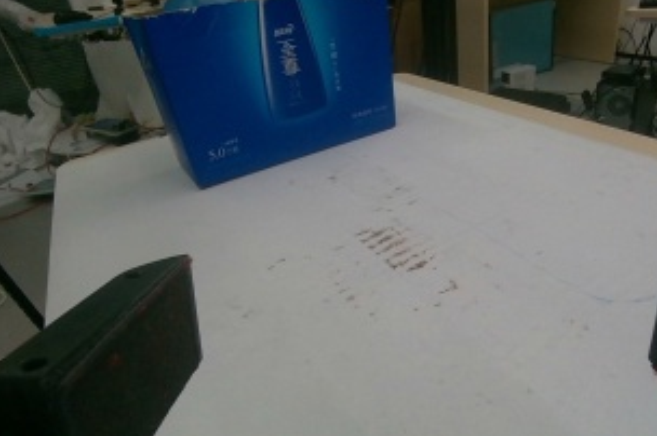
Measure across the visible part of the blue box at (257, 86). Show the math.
Real span ≈ 26.1 cm
Edge pixels: (158, 104), (392, 64)
Span in pixels = √((392 − 158)² + (104 − 64)²) = 237 px
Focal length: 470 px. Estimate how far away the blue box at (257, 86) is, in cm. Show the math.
Depth = focal length × real span ÷ span in pixels = 470 × 26.1 ÷ 237 = 51.8 cm
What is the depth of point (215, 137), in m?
0.484
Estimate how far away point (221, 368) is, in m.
0.284
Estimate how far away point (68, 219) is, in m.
0.521
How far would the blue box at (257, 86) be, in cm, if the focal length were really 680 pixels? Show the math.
Depth = focal length × real span ÷ span in pixels = 680 × 26.1 ÷ 237 = 74.9 cm
